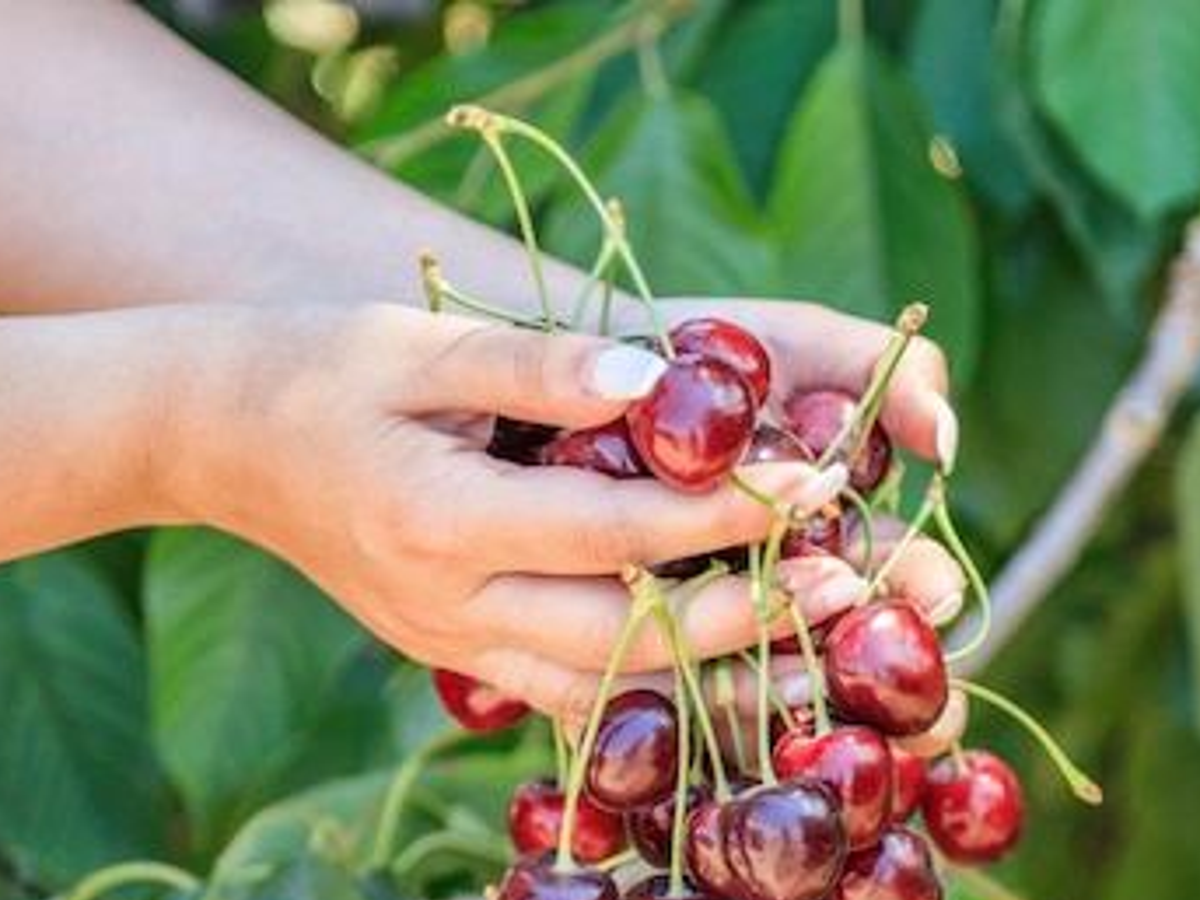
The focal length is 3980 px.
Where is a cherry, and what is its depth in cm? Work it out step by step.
Position in the image: (886, 667)
Endpoints: (851, 611), (925, 730)
Apparent span = sqrt((925 - 851)^2 + (730 - 611)^2) = 140 px
Real span ≈ 2.7 cm
Distance from the camera = focal length * real span / apparent span = 3980 * 2.7 / 140 = 76.8 cm
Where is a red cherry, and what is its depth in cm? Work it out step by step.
Position in the image: (694, 421)
Endpoints: (669, 481), (718, 358)
Apparent span = sqrt((718 - 669)^2 + (481 - 358)^2) = 132 px
Real span ≈ 2.5 cm
Distance from the camera = focal length * real span / apparent span = 3980 * 2.5 / 132 = 75.4 cm
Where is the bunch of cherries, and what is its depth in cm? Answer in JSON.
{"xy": [722, 824], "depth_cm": 76.2}
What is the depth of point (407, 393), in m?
0.792
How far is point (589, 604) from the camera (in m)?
0.799
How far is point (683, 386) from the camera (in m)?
0.756
